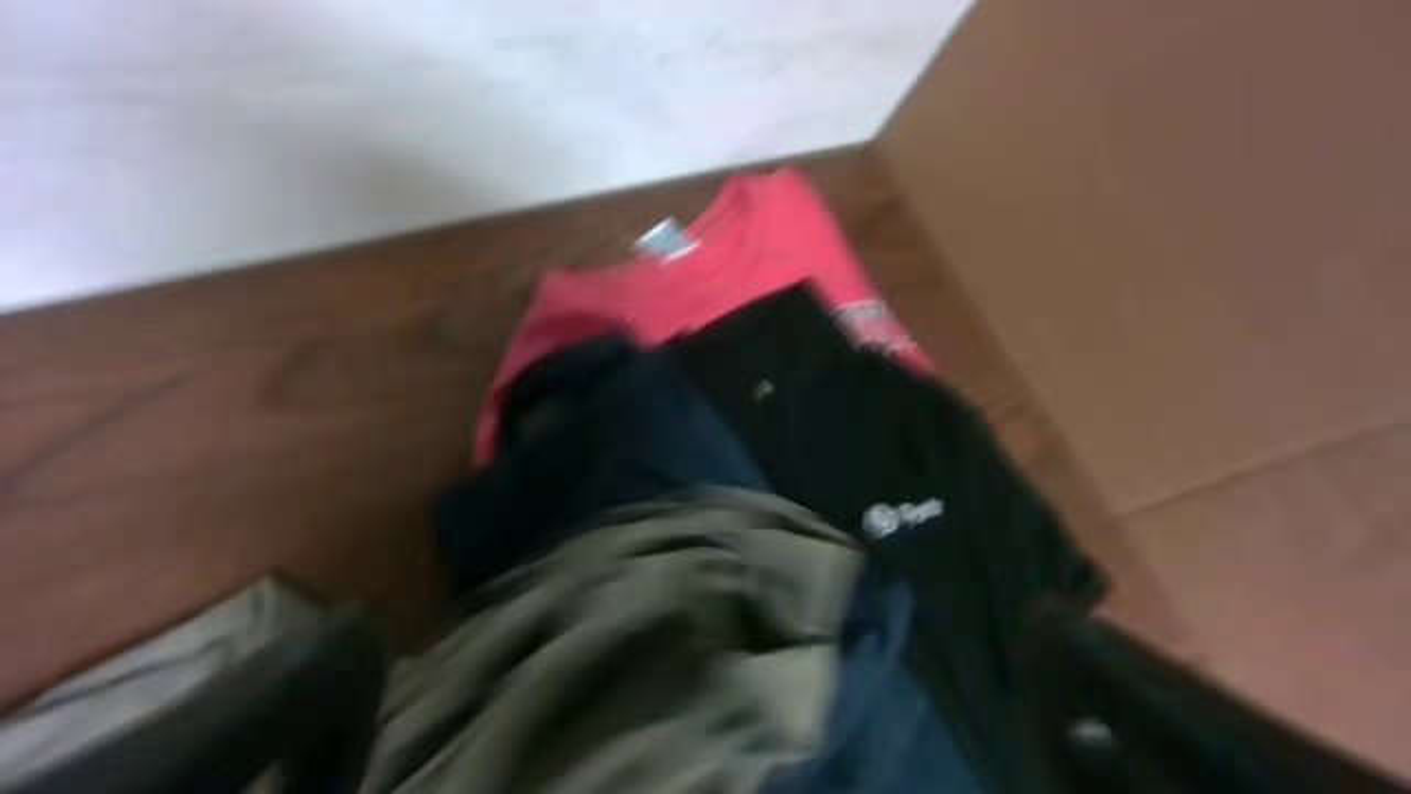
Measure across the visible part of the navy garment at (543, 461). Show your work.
True span ~ 17.4 cm
Edges: (439, 496), (709, 406)
Span in the image = sqrt((709 - 439)**2 + (496 - 406)**2) = 285 px
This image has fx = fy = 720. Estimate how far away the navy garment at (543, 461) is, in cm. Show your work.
Distance from the camera = focal length * true span / span in the image = 720 * 17.4 / 285 = 44.0 cm
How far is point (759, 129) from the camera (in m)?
0.60
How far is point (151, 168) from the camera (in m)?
0.35
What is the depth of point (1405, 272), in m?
0.40
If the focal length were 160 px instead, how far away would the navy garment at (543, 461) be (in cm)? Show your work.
Distance from the camera = focal length * true span / span in the image = 160 * 17.4 / 285 = 9.8 cm
